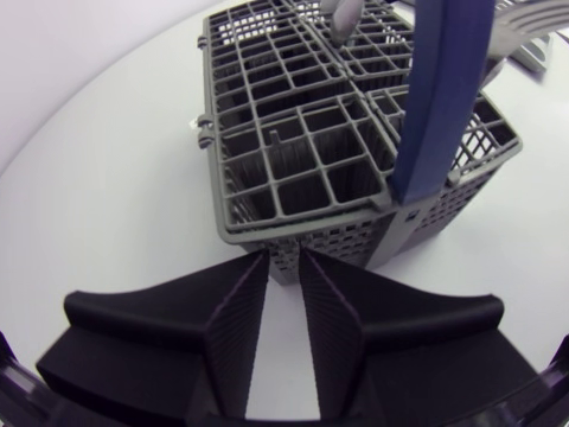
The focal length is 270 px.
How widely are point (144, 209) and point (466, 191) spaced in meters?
0.28

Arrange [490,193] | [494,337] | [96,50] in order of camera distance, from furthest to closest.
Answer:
[96,50] → [490,193] → [494,337]

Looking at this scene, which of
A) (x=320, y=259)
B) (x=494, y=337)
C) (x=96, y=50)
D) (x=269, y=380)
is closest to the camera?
(x=494, y=337)

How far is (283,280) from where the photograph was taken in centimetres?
18.6

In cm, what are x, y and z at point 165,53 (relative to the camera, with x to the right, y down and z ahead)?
(-22.2, -29.1, 39.8)

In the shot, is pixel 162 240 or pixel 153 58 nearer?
pixel 162 240

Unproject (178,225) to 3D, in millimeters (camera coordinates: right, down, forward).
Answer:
(-99, 13, 238)

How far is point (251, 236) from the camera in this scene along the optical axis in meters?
0.11

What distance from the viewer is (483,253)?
0.18 meters

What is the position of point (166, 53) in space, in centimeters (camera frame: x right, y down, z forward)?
(-21.9, -28.9, 39.7)

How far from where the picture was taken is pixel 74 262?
237 millimetres

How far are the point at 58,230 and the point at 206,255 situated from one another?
9.20 inches

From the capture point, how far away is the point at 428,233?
183 millimetres

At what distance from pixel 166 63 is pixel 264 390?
480 millimetres

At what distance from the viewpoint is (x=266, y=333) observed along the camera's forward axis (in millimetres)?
188

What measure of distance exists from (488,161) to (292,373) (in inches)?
7.27

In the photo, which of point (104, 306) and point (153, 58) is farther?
point (153, 58)

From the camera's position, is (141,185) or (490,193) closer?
(490,193)

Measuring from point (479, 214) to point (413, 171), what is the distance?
170mm

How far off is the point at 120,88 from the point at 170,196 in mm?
294

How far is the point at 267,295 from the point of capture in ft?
0.66

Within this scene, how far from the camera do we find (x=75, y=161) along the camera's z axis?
311 mm

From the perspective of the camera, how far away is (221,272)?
3.07 inches
